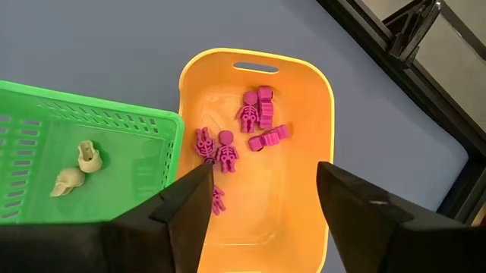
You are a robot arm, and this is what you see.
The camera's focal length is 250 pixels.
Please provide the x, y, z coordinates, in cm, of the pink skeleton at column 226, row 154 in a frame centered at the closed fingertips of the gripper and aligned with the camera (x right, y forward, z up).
(-2.2, 8.8, 0.3)
